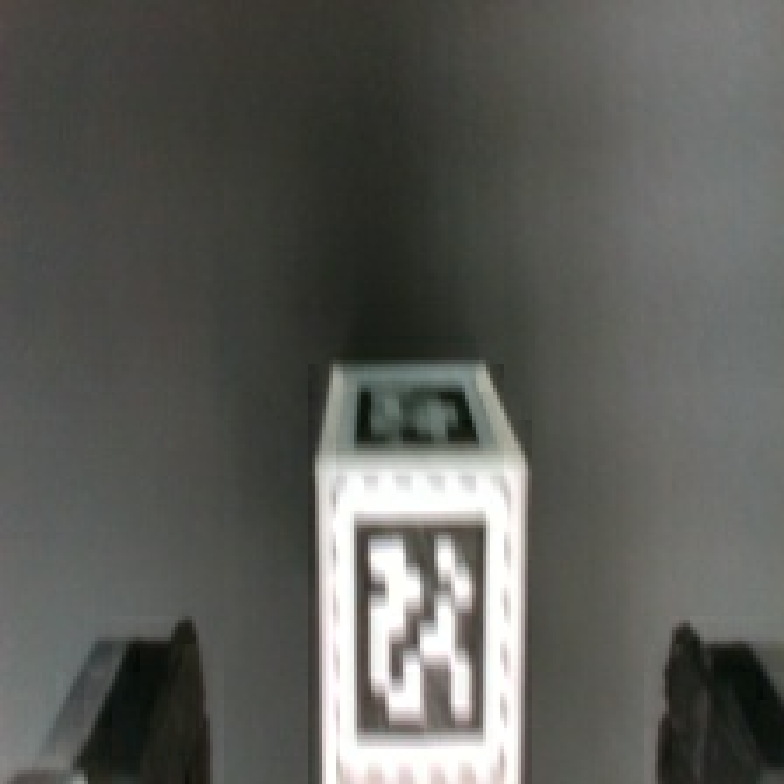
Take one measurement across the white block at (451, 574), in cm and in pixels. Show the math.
Physical size: about 3.0 cm
Edges: (320, 574), (523, 574)
Apparent size = 523 - 320 = 203 px
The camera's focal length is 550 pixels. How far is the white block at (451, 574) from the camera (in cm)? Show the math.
Depth = focal length * physical size / apparent size = 550 * 3.0 / 203 = 8.1 cm
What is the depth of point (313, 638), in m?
0.118
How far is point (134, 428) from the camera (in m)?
0.110
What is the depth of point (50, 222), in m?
0.104
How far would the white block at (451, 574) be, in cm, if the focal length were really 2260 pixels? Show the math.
Depth = focal length * physical size / apparent size = 2260 * 3.0 / 203 = 33.4 cm
